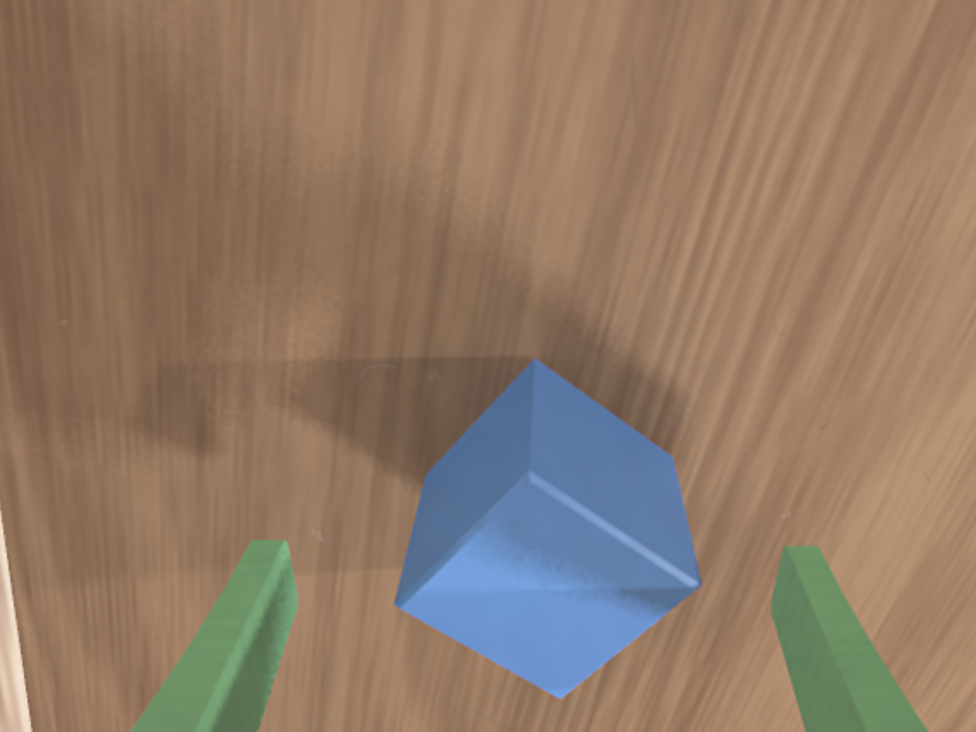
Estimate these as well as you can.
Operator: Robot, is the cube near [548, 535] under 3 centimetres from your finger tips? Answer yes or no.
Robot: Yes
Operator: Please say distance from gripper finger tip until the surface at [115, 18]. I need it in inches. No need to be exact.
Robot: That's about 4 inches.
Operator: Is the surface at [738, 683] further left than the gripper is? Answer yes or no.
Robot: No
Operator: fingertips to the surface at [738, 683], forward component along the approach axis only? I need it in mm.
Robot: 22 millimetres more.
